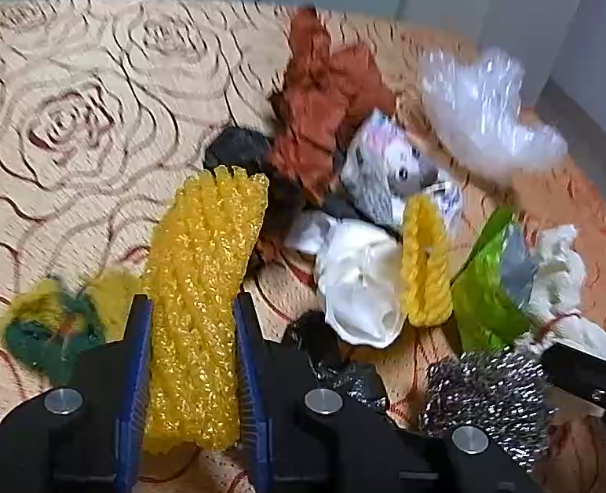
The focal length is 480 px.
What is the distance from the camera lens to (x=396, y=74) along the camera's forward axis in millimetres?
409

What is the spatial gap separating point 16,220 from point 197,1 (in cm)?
31.0

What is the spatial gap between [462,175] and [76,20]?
0.342 metres

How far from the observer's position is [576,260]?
0.681ft

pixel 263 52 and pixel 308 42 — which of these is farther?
pixel 263 52

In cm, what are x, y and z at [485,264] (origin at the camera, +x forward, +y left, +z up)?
(21.1, -8.4, -1.0)

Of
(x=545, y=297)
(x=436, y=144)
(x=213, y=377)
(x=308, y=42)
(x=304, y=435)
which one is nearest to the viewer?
(x=304, y=435)

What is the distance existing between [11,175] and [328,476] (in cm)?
24.1

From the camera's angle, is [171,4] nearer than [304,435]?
No

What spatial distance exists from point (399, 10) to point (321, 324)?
1107mm

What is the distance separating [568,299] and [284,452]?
0.189 metres

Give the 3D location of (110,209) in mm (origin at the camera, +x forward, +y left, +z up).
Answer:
(233, 98, 18)

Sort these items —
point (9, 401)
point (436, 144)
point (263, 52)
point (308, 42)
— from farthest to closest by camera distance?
point (263, 52) > point (436, 144) > point (308, 42) > point (9, 401)

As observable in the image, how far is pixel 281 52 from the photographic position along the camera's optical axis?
38.5 cm

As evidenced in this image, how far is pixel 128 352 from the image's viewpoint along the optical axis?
8.9cm

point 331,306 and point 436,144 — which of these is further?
point 436,144

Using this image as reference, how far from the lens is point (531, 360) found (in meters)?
0.171

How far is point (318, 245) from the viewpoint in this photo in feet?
0.804

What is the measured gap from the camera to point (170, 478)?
0.530 ft

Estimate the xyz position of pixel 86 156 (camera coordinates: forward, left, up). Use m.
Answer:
(0.252, 0.122, 0.051)

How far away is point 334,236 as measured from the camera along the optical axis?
22.5cm

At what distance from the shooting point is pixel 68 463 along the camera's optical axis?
61 mm

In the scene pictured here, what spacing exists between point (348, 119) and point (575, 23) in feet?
7.745
